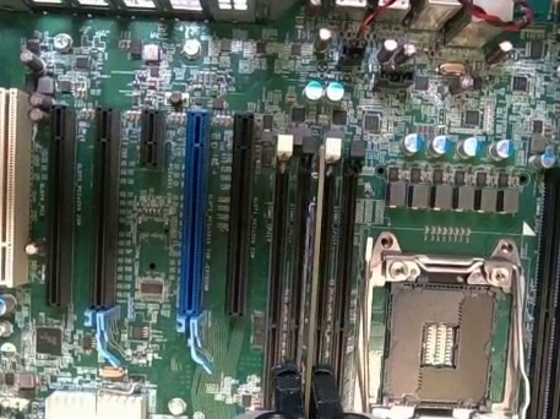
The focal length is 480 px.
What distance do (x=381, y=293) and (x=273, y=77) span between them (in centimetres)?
11.0

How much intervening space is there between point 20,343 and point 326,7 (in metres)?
0.209

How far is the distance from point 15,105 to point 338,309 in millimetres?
166

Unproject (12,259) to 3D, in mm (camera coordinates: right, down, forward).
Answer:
(-116, 21, 203)

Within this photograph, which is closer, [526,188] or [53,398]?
[53,398]

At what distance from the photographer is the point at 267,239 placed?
0.221 metres

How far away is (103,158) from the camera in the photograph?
8.30 inches

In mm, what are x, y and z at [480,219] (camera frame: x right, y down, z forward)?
(93, 5, 226)

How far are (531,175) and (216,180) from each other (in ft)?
0.477

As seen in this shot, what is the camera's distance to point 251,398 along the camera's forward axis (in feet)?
0.723

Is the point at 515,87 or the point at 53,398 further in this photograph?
the point at 515,87

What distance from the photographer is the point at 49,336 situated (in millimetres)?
217

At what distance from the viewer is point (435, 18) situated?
0.213 metres

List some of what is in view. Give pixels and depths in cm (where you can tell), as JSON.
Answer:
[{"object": "ram", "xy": [314, 254]}, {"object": "empty processor socket", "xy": [436, 339], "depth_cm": 22.3}]

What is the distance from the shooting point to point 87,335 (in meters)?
0.218

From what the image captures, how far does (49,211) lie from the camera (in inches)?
8.26

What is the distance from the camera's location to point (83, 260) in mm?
218
